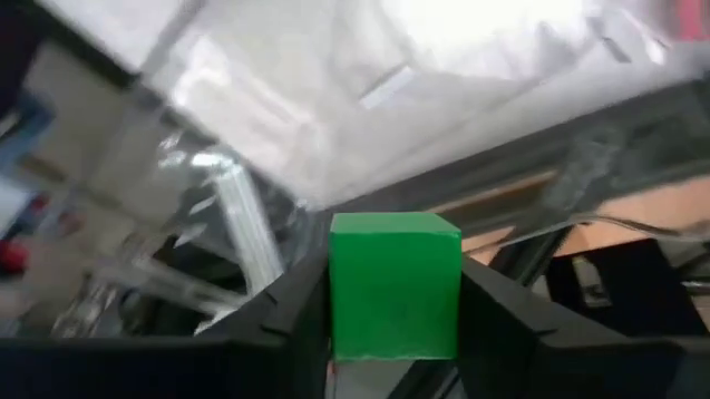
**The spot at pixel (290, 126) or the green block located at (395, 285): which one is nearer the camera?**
the green block located at (395, 285)

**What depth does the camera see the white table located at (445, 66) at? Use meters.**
0.204 m

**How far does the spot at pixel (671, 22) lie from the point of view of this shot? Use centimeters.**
17.9 cm

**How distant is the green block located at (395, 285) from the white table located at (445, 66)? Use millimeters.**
161 mm

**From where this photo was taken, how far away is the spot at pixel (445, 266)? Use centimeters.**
8.1 cm

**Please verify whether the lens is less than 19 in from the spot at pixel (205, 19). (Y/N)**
Y

